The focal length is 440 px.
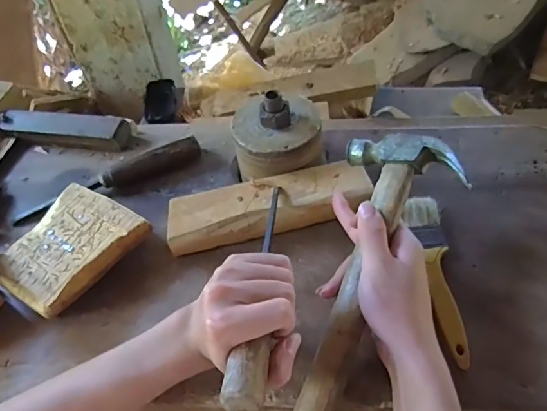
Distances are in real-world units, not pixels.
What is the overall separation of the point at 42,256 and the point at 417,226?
384 millimetres

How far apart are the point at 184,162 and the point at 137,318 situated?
0.675 feet

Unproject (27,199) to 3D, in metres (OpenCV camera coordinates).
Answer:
(-0.309, -0.008, 0.553)

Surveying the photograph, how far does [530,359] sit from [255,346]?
0.245 metres

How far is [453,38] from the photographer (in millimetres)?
1558

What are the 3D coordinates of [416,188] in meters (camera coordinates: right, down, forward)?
(0.161, -0.019, 0.496)

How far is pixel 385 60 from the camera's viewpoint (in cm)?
159.5

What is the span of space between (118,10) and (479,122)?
1.937 feet

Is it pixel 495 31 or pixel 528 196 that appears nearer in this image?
pixel 528 196

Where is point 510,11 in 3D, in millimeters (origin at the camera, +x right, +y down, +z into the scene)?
(802, -654, 1488)

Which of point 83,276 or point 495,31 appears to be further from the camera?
point 495,31

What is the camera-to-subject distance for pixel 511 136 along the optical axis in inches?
21.31

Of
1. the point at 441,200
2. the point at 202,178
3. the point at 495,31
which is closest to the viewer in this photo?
the point at 441,200

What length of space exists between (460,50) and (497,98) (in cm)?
36.9

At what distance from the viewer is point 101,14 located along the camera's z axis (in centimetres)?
73.6

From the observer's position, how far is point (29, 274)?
431 mm

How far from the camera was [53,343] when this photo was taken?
0.431m

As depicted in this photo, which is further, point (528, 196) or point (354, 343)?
point (528, 196)

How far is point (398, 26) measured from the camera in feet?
5.425

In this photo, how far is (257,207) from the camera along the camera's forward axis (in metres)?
0.460

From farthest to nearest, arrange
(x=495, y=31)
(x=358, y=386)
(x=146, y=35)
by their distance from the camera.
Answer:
(x=495, y=31)
(x=146, y=35)
(x=358, y=386)

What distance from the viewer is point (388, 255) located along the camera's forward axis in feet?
1.175

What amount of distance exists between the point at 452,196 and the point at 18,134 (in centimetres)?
57.2
